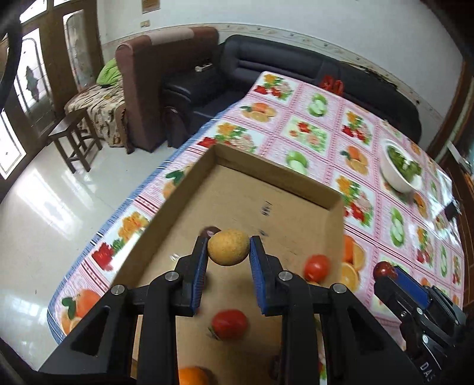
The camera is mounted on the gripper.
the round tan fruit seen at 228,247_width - 2.7 cm
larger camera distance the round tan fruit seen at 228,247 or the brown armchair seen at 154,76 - the brown armchair
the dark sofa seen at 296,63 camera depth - 103.4 cm
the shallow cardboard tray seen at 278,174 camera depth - 24.7 cm
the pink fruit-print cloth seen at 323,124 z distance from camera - 37.4 cm
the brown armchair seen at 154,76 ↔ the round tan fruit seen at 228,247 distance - 127.9 cm
